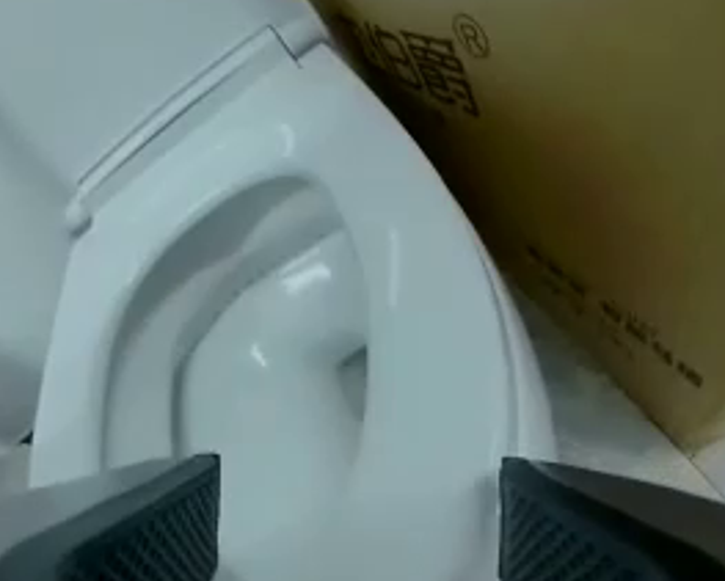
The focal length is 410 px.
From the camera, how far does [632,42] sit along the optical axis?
0.14m

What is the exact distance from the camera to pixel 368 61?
43.5cm

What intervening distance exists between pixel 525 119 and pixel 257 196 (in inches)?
9.40

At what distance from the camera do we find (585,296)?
1.336 ft

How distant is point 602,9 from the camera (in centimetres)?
14.4

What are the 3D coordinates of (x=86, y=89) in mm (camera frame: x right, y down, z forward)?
(-314, -225, 390)

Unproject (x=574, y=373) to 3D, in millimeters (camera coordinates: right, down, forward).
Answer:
(320, 128, 589)

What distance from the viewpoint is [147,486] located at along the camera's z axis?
0.07 metres

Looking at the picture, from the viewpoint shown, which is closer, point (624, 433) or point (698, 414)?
point (698, 414)

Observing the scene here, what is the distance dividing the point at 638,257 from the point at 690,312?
56 mm

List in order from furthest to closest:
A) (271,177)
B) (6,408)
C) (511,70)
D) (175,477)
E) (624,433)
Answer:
(6,408) → (624,433) → (271,177) → (511,70) → (175,477)

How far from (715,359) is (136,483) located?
37.2 cm

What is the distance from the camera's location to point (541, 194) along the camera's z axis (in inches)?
12.98

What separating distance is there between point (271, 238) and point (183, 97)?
0.19m

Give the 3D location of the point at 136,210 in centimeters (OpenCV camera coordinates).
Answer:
(-23.7, -8.2, 40.0)

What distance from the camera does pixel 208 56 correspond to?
15.94 inches

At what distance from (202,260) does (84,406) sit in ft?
0.58

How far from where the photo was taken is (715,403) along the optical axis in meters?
0.31

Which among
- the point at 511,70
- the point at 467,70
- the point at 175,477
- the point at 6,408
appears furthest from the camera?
the point at 6,408

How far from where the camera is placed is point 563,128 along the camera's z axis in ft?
0.78

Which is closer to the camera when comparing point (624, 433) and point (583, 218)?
point (583, 218)

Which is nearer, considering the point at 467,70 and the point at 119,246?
the point at 467,70

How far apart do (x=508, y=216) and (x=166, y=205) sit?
0.35 meters
